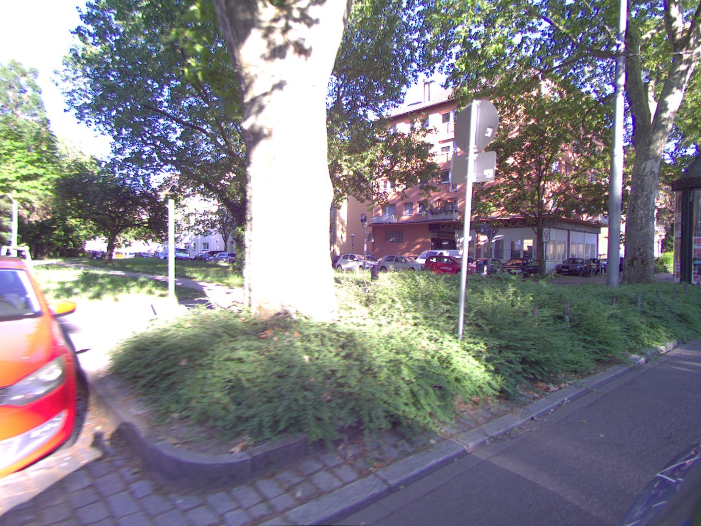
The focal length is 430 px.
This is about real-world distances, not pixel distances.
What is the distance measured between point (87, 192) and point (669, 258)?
194 feet

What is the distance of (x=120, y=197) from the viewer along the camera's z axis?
117ft

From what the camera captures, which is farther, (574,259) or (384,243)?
(384,243)

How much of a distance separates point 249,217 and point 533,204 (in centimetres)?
3031

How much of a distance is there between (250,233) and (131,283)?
33.6ft

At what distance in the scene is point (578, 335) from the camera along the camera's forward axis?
6.71 m

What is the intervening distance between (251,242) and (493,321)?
3292 mm

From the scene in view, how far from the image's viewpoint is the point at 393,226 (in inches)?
1885

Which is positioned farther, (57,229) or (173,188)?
(57,229)

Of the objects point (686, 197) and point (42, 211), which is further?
point (42, 211)

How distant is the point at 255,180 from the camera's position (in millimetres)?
5088

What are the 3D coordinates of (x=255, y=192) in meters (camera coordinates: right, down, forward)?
(-1.13, -0.81, 5.10)

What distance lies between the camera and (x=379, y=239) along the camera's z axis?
49.2 metres

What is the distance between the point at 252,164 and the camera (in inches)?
202

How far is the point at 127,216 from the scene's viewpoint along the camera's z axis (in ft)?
110

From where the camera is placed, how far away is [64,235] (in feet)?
151

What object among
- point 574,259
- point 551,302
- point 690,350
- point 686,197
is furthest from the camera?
point 574,259

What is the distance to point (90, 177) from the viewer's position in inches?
1333

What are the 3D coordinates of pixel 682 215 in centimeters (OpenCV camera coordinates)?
(1249, -173, 1733)

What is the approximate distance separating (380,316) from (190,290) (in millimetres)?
9661

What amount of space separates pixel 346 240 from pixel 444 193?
52.2 ft

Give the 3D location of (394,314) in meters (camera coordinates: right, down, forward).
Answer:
(0.55, 0.63, 5.52)

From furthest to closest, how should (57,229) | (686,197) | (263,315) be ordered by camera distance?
(57,229) → (686,197) → (263,315)
